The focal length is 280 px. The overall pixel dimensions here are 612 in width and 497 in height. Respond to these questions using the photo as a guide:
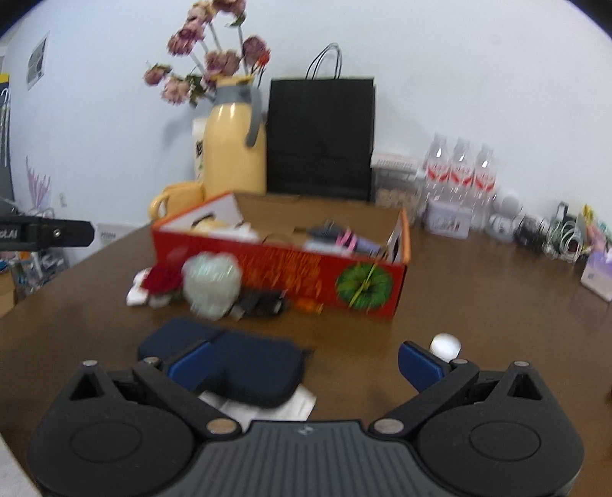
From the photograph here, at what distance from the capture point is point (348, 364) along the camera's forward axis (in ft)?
0.803

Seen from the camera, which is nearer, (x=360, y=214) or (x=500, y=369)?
(x=500, y=369)

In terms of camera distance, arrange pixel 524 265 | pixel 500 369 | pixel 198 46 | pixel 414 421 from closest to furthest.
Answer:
pixel 414 421 → pixel 500 369 → pixel 524 265 → pixel 198 46

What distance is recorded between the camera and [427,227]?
1.923 feet

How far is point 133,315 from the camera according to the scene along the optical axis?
286mm

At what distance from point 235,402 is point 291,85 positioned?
2.138 ft

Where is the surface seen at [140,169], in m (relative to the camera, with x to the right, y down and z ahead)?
(-0.635, -0.408, 0.899)

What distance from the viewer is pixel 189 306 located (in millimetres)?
308

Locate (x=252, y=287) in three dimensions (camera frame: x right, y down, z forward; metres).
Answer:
(-0.064, 0.014, 0.330)

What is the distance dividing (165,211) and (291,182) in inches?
11.86

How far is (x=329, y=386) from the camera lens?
0.221 metres

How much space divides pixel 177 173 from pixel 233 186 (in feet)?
1.519

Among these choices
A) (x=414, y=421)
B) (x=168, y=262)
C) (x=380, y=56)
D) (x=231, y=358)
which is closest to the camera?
(x=414, y=421)

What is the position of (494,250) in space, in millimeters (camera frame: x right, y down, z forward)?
(403, -54, 513)

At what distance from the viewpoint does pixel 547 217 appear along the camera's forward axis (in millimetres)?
577

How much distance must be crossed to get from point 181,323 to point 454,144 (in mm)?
703

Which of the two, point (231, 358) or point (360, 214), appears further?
point (360, 214)

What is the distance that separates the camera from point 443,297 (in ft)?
1.134

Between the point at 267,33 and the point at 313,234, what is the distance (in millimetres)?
666

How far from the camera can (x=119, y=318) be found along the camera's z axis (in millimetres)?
278

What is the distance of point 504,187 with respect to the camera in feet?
1.862

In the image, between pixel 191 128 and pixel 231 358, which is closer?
pixel 231 358

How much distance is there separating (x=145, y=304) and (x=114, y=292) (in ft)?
0.232
